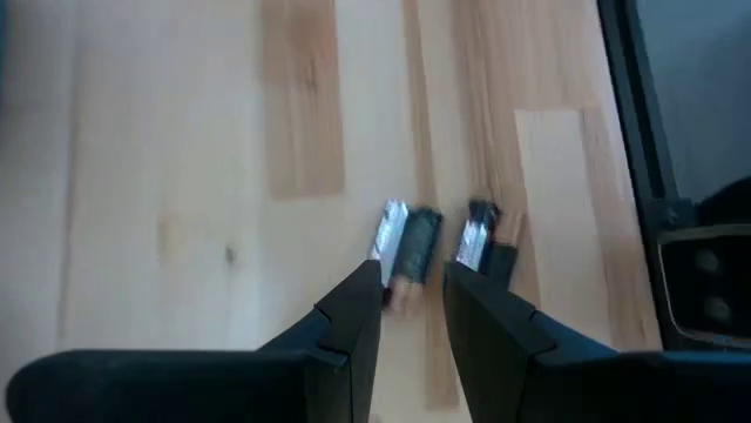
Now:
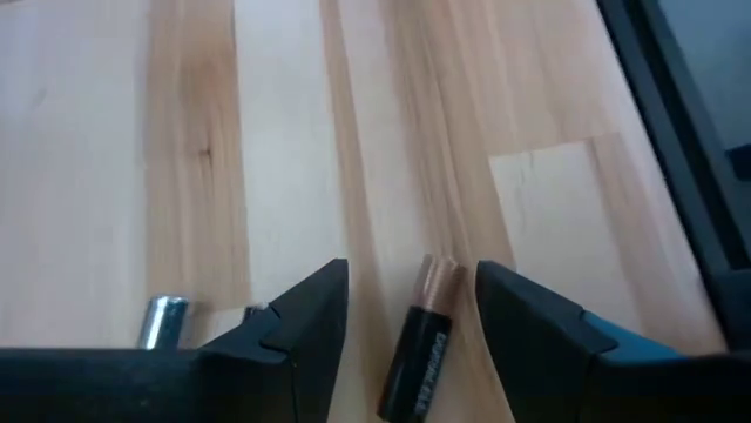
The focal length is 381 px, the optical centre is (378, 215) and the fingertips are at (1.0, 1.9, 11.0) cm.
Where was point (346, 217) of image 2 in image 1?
[415, 149]
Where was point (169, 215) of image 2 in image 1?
[284, 128]
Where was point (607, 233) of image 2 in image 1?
[584, 172]
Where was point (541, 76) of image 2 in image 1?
[555, 59]
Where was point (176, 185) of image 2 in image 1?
[289, 105]
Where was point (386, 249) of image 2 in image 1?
[442, 172]
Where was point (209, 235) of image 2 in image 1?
[314, 146]
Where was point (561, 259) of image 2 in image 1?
[554, 185]
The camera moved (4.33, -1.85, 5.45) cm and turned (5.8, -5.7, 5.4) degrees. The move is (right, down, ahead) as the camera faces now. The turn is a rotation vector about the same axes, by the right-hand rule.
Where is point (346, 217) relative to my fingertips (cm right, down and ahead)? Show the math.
In image 1: (415, 149)
Lens distortion: small
Corrected for the turn = (415, 149) rotated by (-5.8, 5.7, -5.4) degrees = (448, 183)
Disparity in x = 448 - 346 = 102 px
Pixels from centre = 448 - 378 = 70 px
Depth = (focal length × move right - pixels from centre × move ahead) / disparity = (381 × 4.33 - 70 × 5.45) / 102 = (1649.73 - 381.5) / 102 = 1268.23 / 102 = 12.4 cm
Right of the camera = (x - centre x) × depth / focal length = (346 - 378) × 12.4 / 381 = -1.0 cm
Down from the camera = (y - centre y) × depth / focal length = (217 - 215) × 12.4 / 381 = 0.1 cm
Offset = (right, down, depth) - fingertips = (-1.0, 0.1, 12.4) - (1.0, 1.9, 11.0) = (-2.0, -1.8, 1.4) cm
If I closed now, would that point be between the fingertips? no
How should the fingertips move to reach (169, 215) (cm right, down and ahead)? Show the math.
In image 1: (284, 128)
Lens distortion: small
Corrected for the turn = (284, 128) rotated by (-5.8, 5.7, -5.4) degrees = (319, 176)
Disparity in x = 319 - 169 = 150 px
Pixels from centre = 319 - 378 = -59 px
Depth = (focal length × move right - pixels from centre × move ahead) / disparity = (381 × 4.33 - (-59) × 5.45) / 150 = (1649.73 - (-321.55)) / 150 = 1971.28 / 150 = 13.1 cm
Right of the camera = (x - centre x) × depth / focal length = (169 - 378) × 13.1 / 381 = -7.2 cm
Down from the camera = (y - centre y) × depth / focal length = (215 - 215) × 13.1 / 381 = 0.0 cm
Offset = (right, down, depth) - fingertips = (-7.2, 0.0, 13.1) - (1.0, 1.9, 11.0) = (-8.2, -1.9, 2.1) cm
If I closed now, would that point be between the fingertips? no
